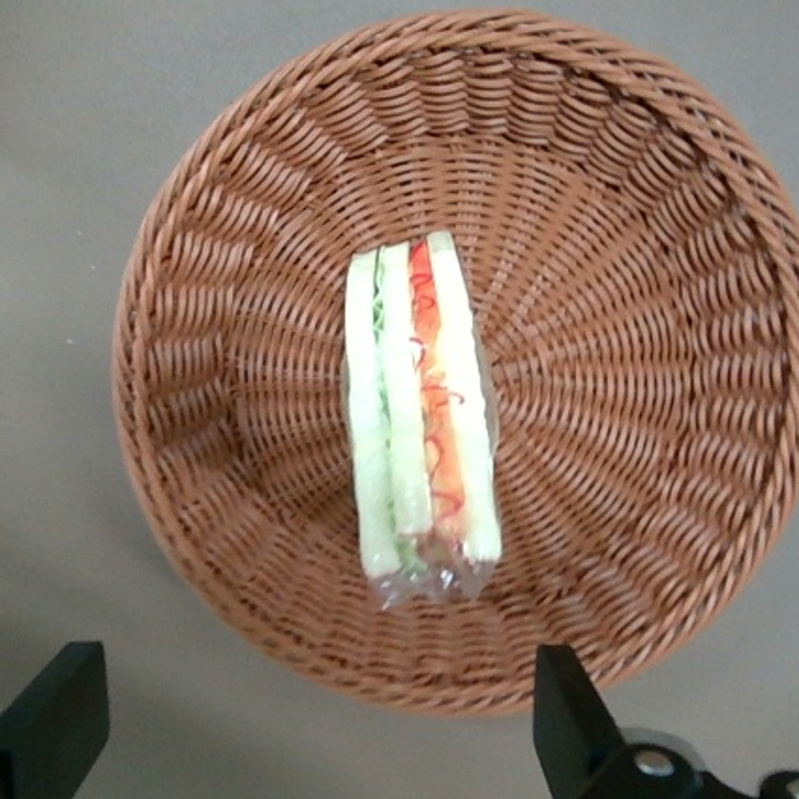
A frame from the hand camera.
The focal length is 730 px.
the basket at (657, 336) sideways correction - 13.9 cm right
the sandwich sideways correction - 2.6 cm right
the sandwich forward offset from fingertips along the approach axis - 9.8 cm
